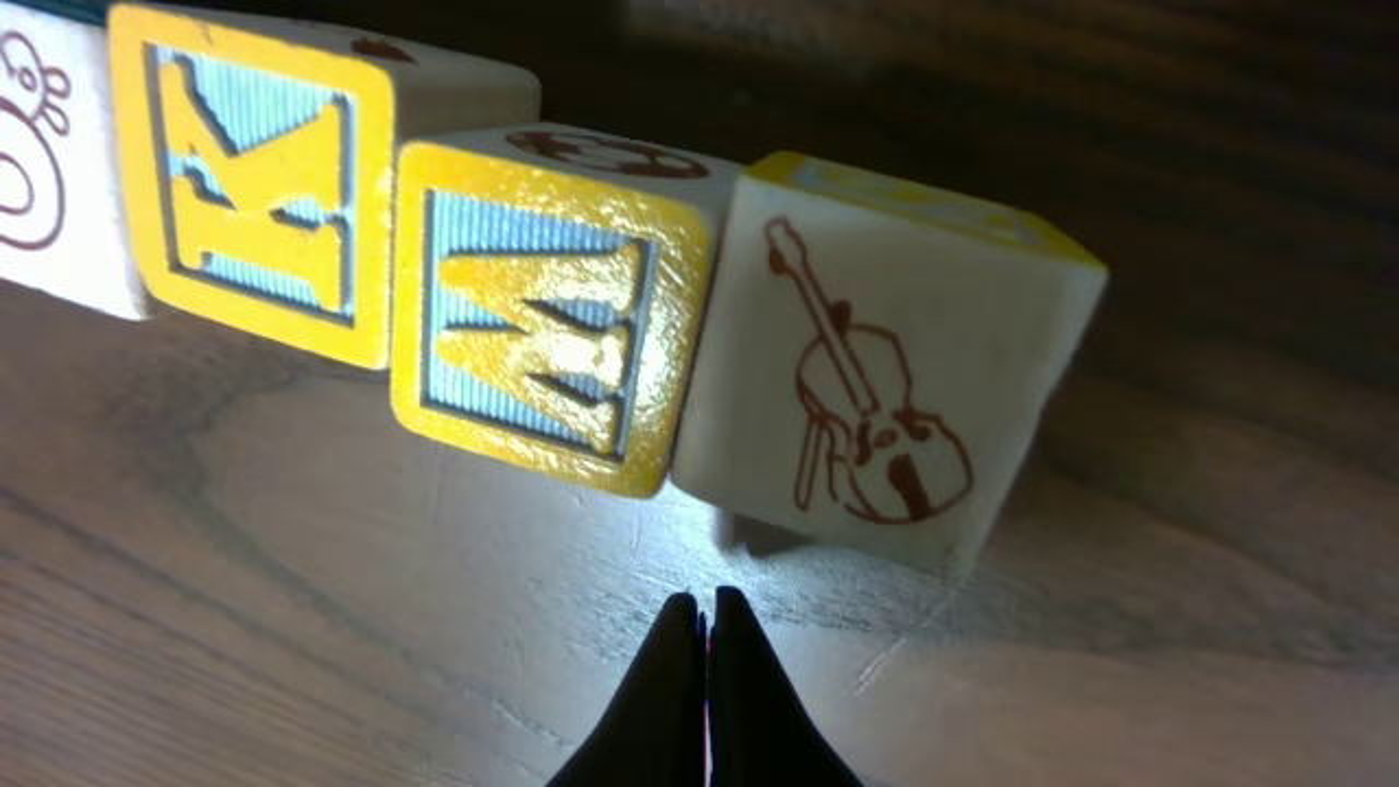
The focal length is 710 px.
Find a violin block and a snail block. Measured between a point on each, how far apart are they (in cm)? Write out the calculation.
Violin block: at (906, 296), depth ~ 5.7 cm
Snail block: at (560, 219), depth ~ 6.2 cm
Offset in the image plane ~ 3.0 cm
Depth offset = 6.2 - 5.7 = 0.5 cm
Total distance = sqrt(offset in the image plane**2 + depth offset**2) = sqrt(3.0**2 + 0.5**2) = 3.0 cm
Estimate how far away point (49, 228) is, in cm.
7.7
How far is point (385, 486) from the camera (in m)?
0.120
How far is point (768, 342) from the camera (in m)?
0.062
